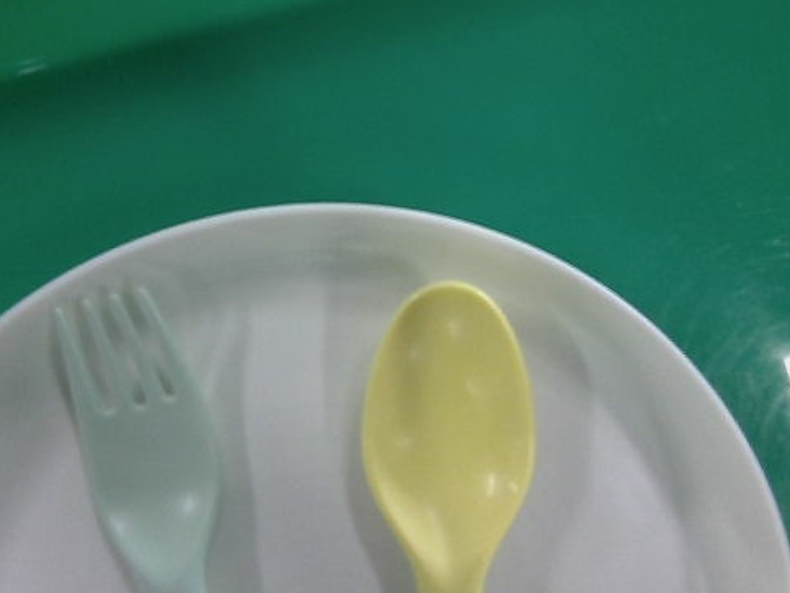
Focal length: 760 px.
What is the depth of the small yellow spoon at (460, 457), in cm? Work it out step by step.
Actual size ≈ 3.2 cm
Opposite edges: (364, 457), (532, 457)
Apparent size = 532 − 364 = 168 px
Depth = focal length × actual size / apparent size = 760 × 3.2 / 168 = 14.5 cm
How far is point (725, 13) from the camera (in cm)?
16.5
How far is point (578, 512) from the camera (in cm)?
15.8
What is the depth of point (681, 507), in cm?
15.7
